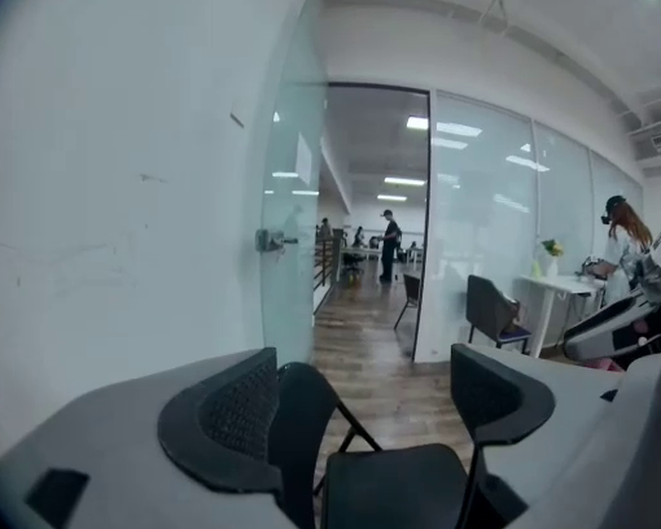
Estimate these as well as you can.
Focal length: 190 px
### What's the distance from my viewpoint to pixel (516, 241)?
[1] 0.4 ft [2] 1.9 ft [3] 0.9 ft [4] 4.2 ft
4

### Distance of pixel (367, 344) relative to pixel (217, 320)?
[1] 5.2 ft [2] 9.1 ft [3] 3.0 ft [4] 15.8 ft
1

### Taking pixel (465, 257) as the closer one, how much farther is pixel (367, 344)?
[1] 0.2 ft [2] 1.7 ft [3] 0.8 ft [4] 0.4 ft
2

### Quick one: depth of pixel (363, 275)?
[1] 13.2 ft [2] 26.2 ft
1

